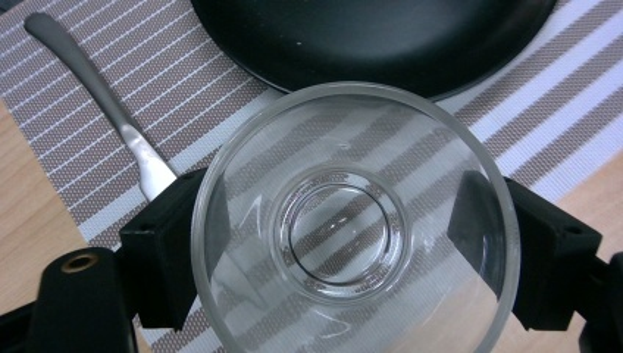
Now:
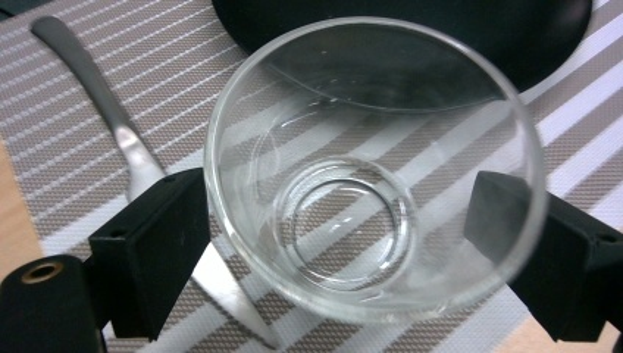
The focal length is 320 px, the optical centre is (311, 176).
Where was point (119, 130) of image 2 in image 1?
[124, 128]
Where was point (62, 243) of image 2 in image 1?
[96, 227]
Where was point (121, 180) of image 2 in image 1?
[133, 172]
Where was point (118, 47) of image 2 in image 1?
[109, 41]
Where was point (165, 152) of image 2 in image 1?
[166, 145]
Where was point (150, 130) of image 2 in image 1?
[151, 125]
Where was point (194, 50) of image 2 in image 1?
[178, 43]
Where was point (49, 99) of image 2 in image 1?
[58, 99]
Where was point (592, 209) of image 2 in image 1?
[538, 184]
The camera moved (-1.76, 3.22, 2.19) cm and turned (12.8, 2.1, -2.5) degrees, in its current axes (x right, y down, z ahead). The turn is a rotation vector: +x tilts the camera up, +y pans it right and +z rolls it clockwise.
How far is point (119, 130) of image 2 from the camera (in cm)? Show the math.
Same point in image 1: (124, 128)
Lens distortion: small
Corrected for the turn = (124, 128) rotated by (-12.8, -2.1, 2.5) degrees = (111, 191)
Parallax in y = 191 - 130 = 61 px
Pixels from centre = 191 - 176 = 15 px
Depth = (focal length · move down - pixels from centre · move ahead) / parallax = (320 · 3.22 - 15 · 2.19) / 61 = (1030.4 - 32.85) / 61 = 997.55 / 61 = 16.4 cm
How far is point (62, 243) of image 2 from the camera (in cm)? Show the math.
Same point in image 1: (96, 227)
Lens distortion: small
Corrected for the turn = (96, 227) rotated by (-12.8, -2.1, 2.5) degrees = (61, 296)
Parallax in y = 296 - 243 = 53 px
Pixels from centre = 296 - 176 = 120 px
Depth = (focal length · move down - pixels from centre · move ahead) / parallax = (320 · 3.22 - 120 · 2.19) / 53 = (1030.4 - 262.8) / 53 = 767.6 / 53 = 14.5 cm
